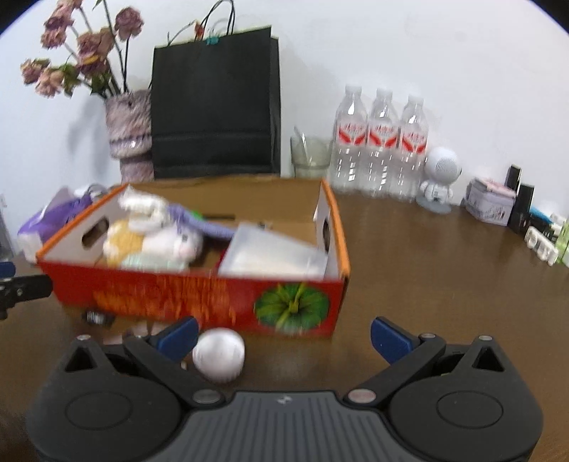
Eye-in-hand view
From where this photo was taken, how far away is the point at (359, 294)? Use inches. ~10.7 in
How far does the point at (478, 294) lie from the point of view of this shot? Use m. ~0.266 m
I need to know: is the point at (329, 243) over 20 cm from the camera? yes
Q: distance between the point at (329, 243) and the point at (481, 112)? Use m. ~0.502 m
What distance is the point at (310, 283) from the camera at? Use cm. ~18.2 cm
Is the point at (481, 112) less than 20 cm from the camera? no
